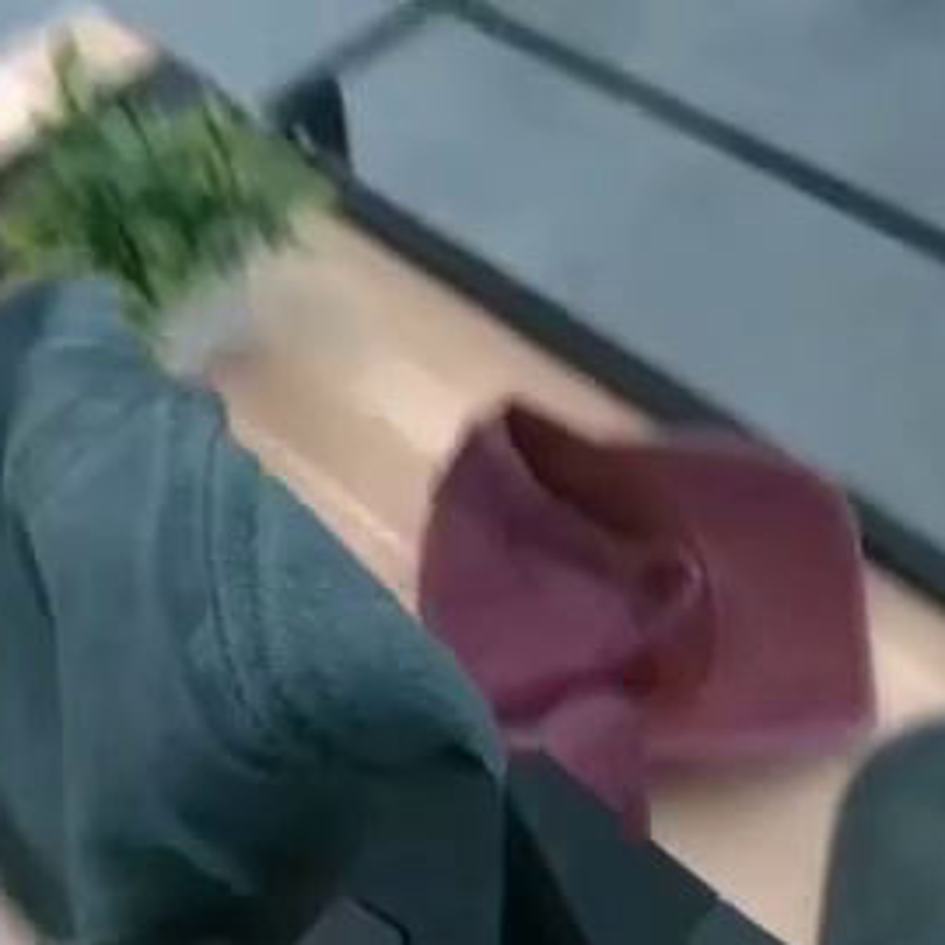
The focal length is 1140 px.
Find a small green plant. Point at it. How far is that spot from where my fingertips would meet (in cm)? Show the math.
Where the fingertips would meet: at (503, 816), depth: about 10.9 cm
Small green plant: at (162, 190), depth: about 53.8 cm
Forward = object depth - fingertip depth = 53.8 - 10.9 = 42.9 cm
Right of the fingertips: about -12.1 cm
Down from the fingertips: about -22.5 cm
Distance = sqrt(forward^2 + right^2 + down^2) = sqrt(42.9^2 + (-12.1)^2 + (-22.5)^2) = 49.9 cm
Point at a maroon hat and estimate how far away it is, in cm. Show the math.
Location: (645, 572)
Edge pixels: (421, 587), (870, 659)
Size in pixels = sqrt((870 - 421)^2 + (659 - 587)^2) = 455 px
True size: about 21.6 cm
Depth = focal length * true size / size in pixels = 1140 * 21.6 / 455 = 54.1 cm
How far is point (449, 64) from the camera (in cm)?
215.0
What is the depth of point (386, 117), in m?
2.08
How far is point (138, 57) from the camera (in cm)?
78.5
